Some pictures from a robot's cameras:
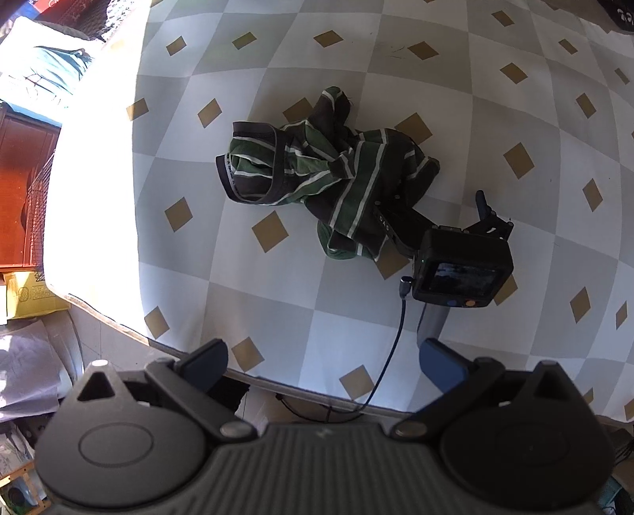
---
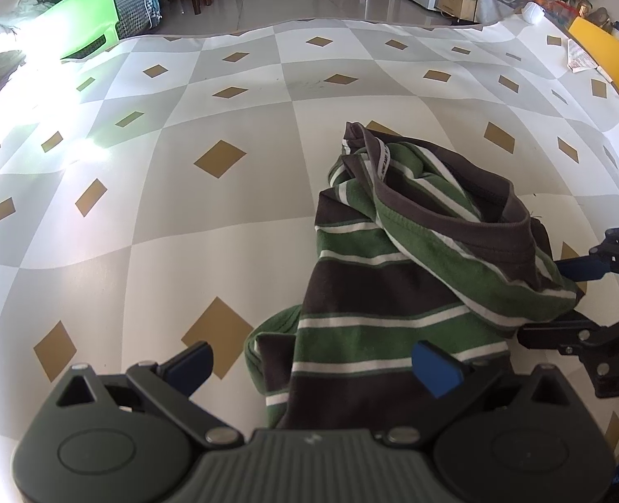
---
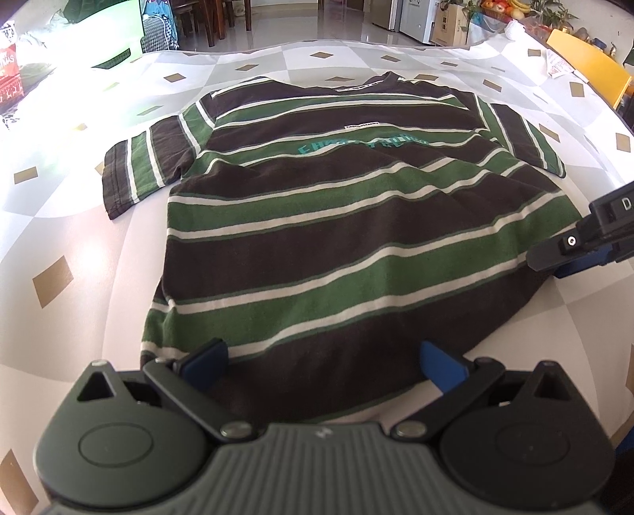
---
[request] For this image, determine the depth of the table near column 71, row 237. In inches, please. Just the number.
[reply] 8.4
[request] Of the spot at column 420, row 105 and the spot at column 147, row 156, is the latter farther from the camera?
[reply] no
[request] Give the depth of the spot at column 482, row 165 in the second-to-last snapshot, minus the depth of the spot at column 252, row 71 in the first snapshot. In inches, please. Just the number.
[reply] -4.9
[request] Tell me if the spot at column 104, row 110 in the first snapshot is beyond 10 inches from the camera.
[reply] yes
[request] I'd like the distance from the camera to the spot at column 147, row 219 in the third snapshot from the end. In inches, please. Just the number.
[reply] 17.2
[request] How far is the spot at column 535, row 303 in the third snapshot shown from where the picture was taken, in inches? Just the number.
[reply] 6.9
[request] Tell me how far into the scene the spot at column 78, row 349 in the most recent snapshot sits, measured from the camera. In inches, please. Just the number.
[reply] 5.9
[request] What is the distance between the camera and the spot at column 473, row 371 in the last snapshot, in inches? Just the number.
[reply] 3.6
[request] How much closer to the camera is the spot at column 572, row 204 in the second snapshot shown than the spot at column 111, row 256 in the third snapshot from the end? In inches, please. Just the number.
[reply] 6.7
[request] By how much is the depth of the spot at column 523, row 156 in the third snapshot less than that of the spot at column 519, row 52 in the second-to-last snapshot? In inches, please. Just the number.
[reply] 10.9
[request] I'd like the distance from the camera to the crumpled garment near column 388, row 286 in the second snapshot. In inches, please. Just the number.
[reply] 7.7
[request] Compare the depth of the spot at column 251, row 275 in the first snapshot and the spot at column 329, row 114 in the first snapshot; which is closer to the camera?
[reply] spot at column 329, row 114 in the first snapshot
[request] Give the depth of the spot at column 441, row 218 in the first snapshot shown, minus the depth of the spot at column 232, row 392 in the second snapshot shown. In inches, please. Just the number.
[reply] 7.6
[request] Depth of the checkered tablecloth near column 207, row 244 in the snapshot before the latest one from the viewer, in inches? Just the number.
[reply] 9.8
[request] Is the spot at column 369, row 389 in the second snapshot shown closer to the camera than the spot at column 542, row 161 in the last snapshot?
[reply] yes
